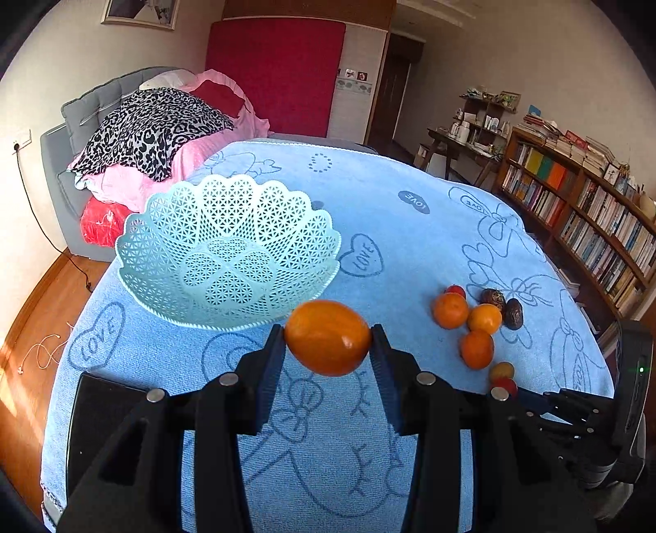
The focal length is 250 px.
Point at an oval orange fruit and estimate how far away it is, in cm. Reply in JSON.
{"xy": [328, 337], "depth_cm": 10.5}
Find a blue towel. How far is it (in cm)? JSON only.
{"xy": [410, 254], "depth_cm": 33.3}
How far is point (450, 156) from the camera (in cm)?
272.0
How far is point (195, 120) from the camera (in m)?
0.960
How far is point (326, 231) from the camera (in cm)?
25.9
